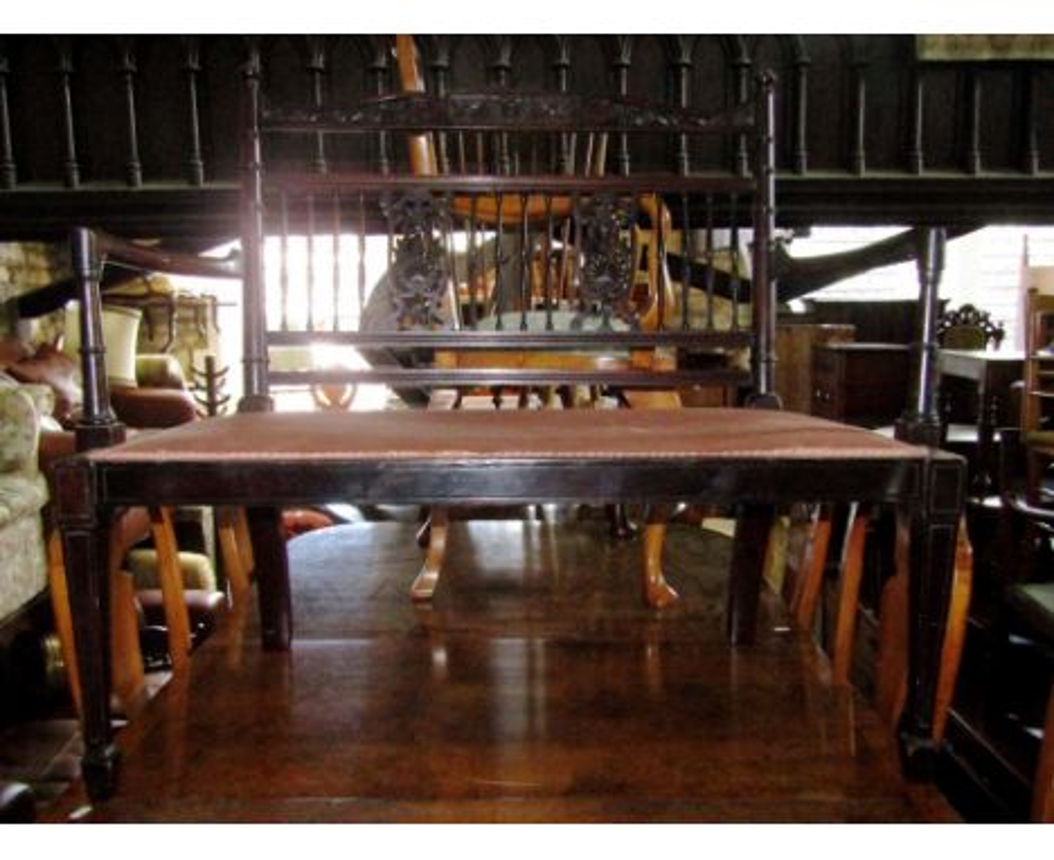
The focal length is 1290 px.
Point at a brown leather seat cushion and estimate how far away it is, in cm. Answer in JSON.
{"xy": [516, 435], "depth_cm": 156.8}
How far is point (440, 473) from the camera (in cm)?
150.3
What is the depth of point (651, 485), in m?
1.509
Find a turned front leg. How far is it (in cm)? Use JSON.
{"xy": [91, 617], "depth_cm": 152.2}
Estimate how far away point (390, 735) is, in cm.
170.1
